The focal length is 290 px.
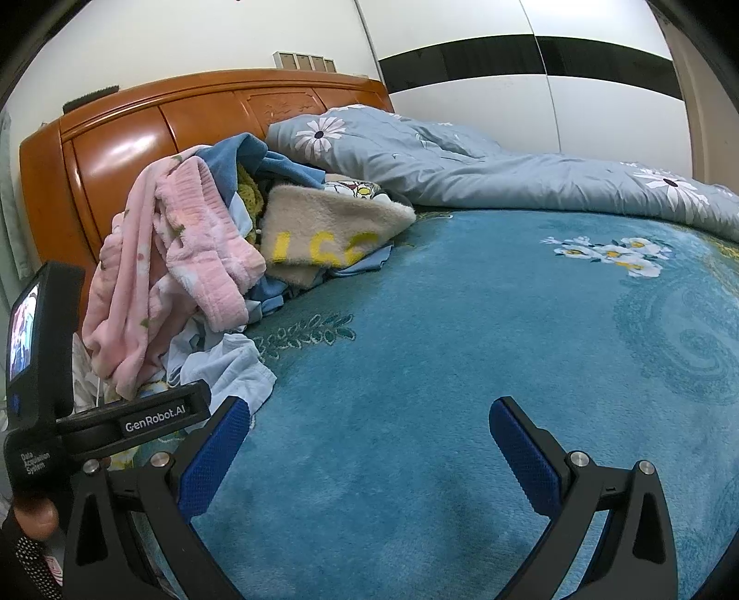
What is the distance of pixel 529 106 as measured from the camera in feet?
3.660

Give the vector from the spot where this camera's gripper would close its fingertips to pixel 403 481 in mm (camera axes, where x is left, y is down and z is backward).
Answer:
(-18, 52, -4)

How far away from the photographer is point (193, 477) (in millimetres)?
60

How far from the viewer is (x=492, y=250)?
1.197 ft

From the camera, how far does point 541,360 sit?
0.181 m

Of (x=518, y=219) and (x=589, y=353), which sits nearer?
(x=589, y=353)

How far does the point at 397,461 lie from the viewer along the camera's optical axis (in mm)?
146

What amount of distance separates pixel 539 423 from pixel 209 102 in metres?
0.970

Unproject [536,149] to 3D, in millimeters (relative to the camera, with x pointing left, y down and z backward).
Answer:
(-1005, -1012, -1259)

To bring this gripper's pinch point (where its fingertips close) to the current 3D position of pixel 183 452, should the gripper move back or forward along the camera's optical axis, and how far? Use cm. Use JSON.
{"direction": "back", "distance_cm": 6.3}

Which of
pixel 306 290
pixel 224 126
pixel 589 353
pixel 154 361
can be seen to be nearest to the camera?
pixel 589 353

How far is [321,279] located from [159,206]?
0.243 metres

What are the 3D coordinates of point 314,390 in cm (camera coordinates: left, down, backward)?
(4.2, 5.7, -21.3)

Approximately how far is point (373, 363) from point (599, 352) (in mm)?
186

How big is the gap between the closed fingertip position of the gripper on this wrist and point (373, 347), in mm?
115

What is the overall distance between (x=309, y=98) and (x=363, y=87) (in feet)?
1.600

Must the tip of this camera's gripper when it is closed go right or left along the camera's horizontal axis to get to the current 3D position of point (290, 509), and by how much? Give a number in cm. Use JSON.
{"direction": "left", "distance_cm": 4.5}

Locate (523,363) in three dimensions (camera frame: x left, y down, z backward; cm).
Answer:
(-11.4, 3.4, -18.5)

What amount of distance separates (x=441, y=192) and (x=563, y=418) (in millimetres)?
538

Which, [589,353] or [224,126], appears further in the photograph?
[224,126]

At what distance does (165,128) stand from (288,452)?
2.575 feet

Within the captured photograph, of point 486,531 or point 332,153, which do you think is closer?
point 486,531

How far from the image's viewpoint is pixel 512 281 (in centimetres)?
28.4

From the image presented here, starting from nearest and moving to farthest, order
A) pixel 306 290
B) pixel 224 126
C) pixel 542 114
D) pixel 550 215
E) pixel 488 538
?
1. pixel 488 538
2. pixel 306 290
3. pixel 550 215
4. pixel 224 126
5. pixel 542 114

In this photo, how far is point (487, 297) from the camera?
27.0 cm

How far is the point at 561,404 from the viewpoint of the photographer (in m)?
0.145

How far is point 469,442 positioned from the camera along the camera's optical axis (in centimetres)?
14.5
